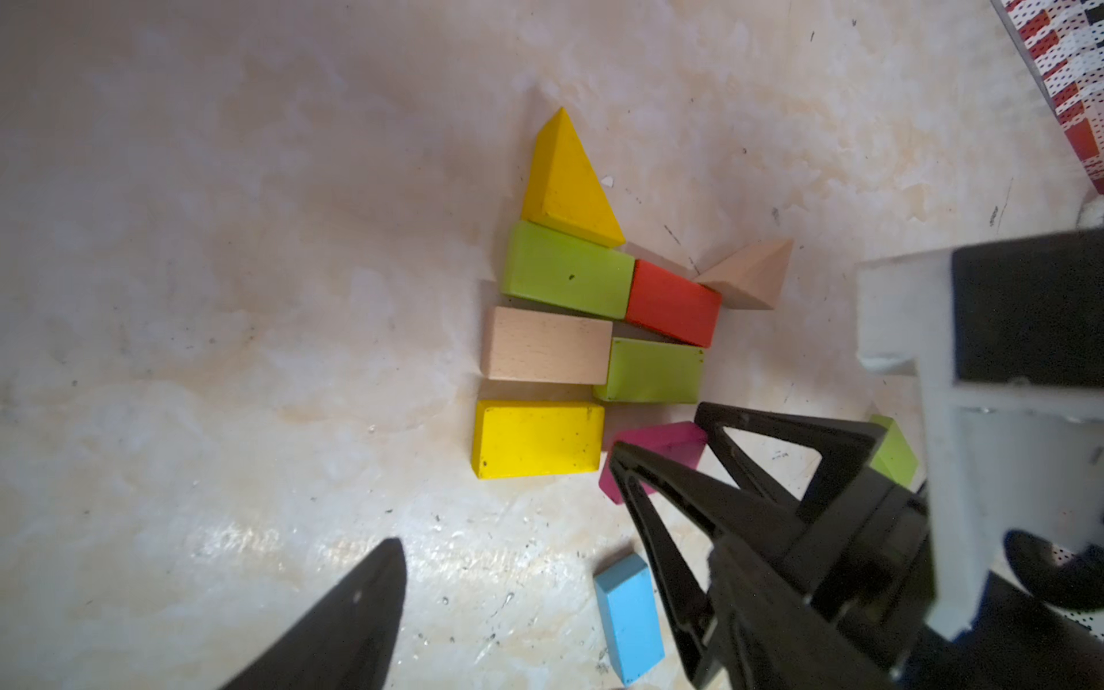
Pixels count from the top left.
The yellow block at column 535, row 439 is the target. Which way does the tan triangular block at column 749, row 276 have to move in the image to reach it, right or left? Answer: Left
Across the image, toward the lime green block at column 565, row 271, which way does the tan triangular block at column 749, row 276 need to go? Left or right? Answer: Left
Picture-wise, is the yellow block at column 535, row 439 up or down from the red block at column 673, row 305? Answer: Down
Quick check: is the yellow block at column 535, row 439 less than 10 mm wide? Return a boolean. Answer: False
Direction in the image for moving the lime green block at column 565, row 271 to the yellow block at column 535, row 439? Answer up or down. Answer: Down
